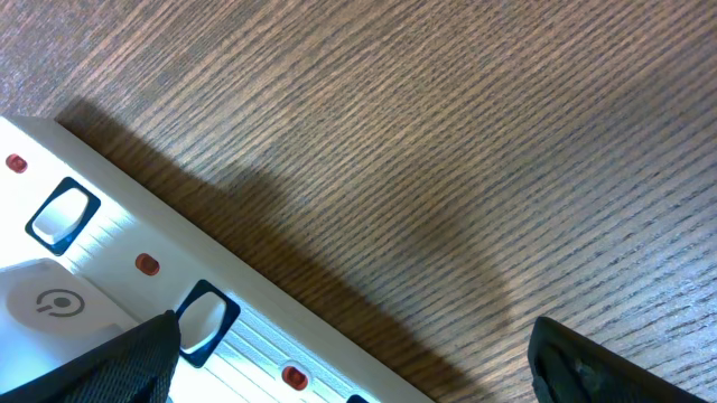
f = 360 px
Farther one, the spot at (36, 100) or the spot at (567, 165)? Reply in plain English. The spot at (36, 100) is deeper.
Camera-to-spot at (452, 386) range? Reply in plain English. 11.1 centimeters from the camera.
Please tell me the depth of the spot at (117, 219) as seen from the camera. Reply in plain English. The depth is 10.9 centimeters.
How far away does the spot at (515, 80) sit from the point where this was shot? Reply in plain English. It's roughly 9.7 centimeters from the lens.
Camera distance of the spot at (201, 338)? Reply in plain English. It's about 10.6 centimeters away.
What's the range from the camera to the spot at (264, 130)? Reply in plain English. The depth is 11.4 centimeters.
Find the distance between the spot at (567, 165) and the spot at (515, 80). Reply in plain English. approx 2.7 centimeters
